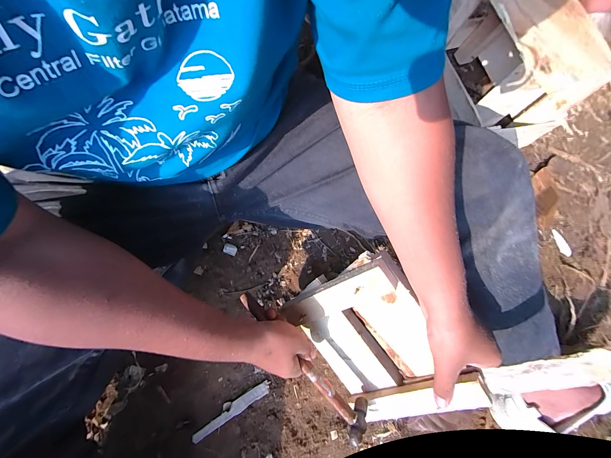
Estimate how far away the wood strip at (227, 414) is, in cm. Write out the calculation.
Opposite edges: (191, 439), (270, 383)
True span ~ 14.5 cm
Span in the image = sqrt((270 - 191)**2 + (439 - 383)**2) = 97 px
Focal length ~ 270 px
Distance = focal length * true span / span in the image = 270 * 14.5 / 97 = 40.4 cm
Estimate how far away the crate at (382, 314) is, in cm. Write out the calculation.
Opposite edges: (375, 254), (483, 408)
True span ~ 26.7 cm
Span in the image = sqrt((483 - 375)**2 + (408 - 254)**2) = 188 px
Distance = focal length * true span / span in the image = 270 * 26.7 / 188 = 38.3 cm
